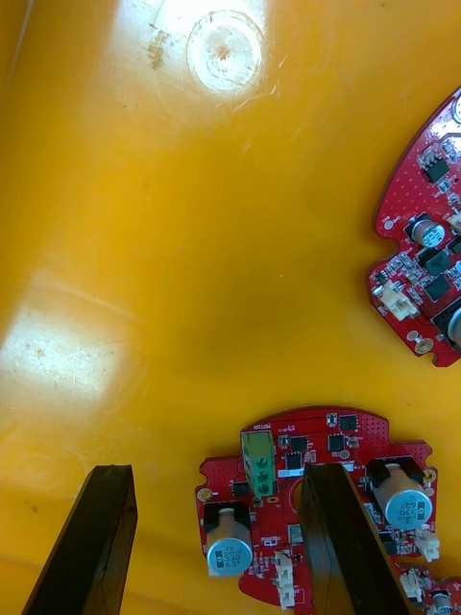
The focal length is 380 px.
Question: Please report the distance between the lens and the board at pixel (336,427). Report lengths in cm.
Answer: 13.7 cm

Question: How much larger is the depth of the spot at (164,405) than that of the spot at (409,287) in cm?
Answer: 2.5 cm

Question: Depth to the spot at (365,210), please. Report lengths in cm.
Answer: 11.0 cm

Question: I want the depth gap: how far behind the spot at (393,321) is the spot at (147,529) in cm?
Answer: 4.2 cm

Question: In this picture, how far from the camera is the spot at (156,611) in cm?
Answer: 17.5 cm

